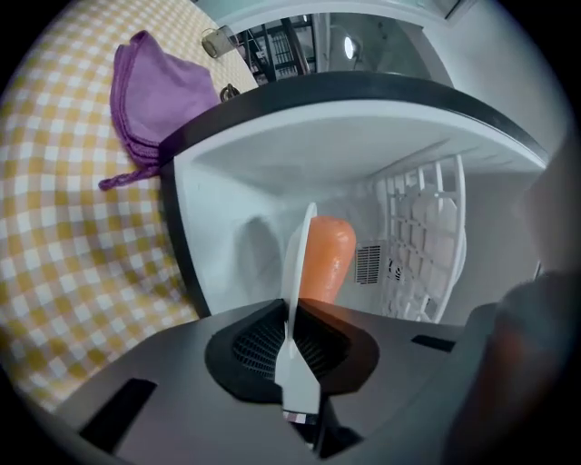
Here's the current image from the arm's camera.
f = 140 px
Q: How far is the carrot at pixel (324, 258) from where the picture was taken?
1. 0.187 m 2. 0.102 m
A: 2
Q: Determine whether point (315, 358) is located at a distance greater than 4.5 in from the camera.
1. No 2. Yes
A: 1
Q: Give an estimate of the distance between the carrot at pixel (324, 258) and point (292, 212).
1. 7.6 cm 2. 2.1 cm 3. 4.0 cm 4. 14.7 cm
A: 4
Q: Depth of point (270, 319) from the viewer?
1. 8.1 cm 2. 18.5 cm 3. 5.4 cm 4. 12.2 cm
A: 1
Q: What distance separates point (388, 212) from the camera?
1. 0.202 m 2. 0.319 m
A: 1
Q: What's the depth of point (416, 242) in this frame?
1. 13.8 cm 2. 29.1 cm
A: 1
